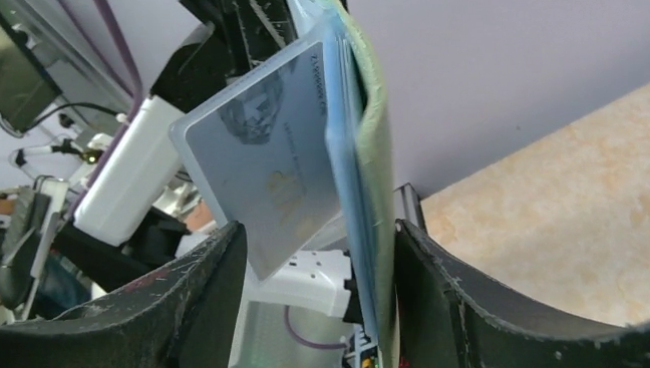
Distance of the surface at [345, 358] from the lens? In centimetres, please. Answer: 61.4 centimetres.
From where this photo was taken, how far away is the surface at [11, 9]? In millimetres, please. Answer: 619 millimetres.
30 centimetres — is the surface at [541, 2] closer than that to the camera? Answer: No.
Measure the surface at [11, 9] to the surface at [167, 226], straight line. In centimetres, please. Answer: 42.6 centimetres.
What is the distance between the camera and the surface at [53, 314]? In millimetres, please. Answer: 2613 millimetres.
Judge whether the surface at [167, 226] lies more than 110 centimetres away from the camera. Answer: No.
